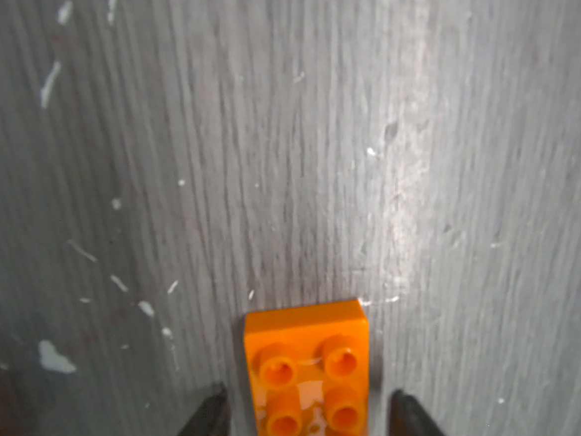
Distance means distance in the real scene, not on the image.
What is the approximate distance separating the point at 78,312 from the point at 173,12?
0.070m

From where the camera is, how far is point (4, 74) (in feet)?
0.231

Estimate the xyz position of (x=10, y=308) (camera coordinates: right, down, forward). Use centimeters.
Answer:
(-6.8, 2.1, 8.4)

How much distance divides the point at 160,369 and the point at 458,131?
97 millimetres

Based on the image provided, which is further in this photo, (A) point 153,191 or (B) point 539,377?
(B) point 539,377

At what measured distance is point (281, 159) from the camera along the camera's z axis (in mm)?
79

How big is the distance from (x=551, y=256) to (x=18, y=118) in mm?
136

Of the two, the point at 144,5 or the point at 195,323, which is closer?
the point at 144,5

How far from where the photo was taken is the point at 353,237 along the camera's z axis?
0.281 feet

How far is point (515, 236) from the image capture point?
0.293ft

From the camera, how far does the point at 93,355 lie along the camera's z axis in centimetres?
9.0

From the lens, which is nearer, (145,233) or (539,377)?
(145,233)

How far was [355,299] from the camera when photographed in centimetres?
9.0

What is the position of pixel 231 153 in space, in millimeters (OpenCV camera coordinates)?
(-13, -14, 78)

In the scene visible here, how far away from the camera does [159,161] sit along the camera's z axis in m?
0.077

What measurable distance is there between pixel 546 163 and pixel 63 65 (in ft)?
0.374

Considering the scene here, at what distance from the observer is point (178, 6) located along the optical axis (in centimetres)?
6.9
